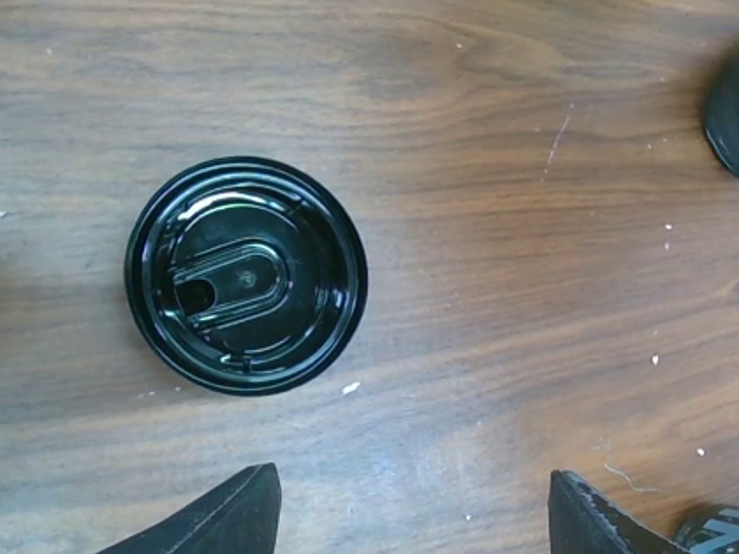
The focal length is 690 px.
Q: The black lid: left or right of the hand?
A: Left
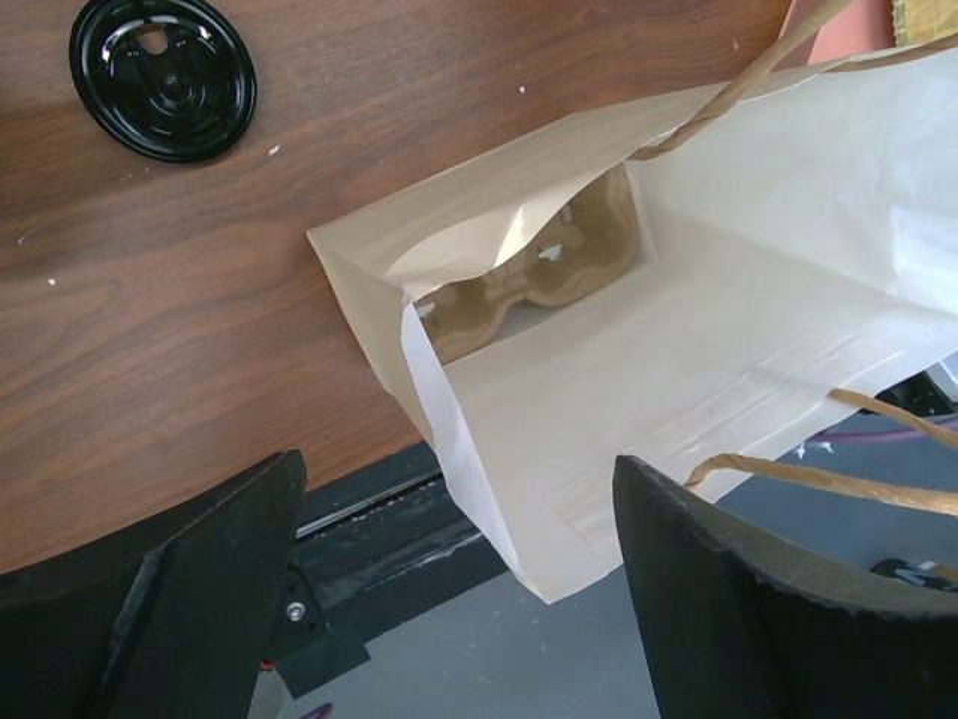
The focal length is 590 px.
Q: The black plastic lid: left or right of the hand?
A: Left
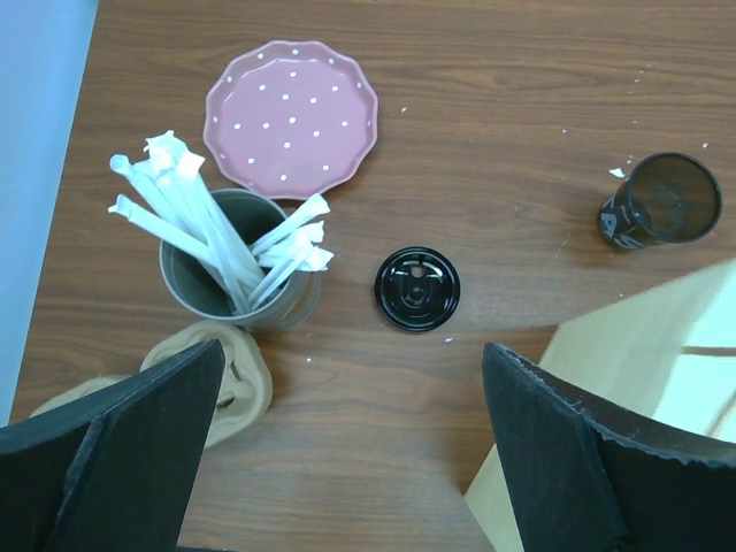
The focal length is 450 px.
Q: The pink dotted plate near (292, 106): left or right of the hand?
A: Left
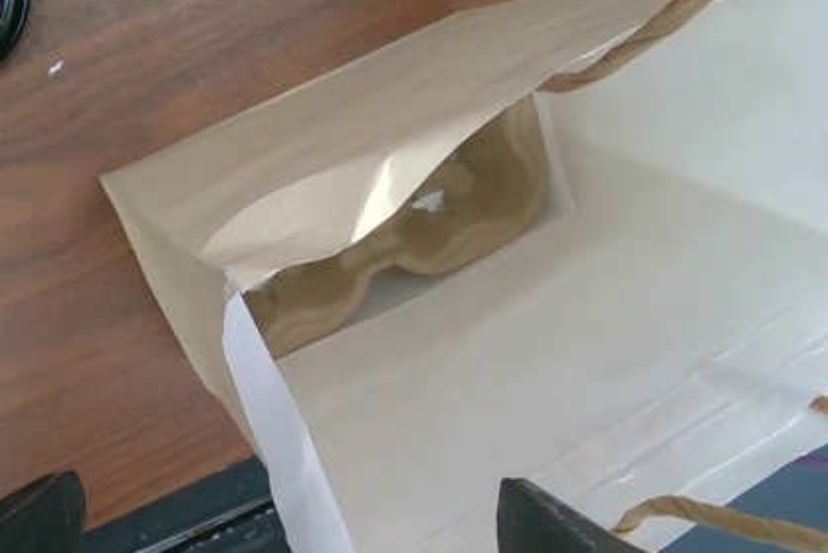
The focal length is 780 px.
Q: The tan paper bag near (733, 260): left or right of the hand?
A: Right
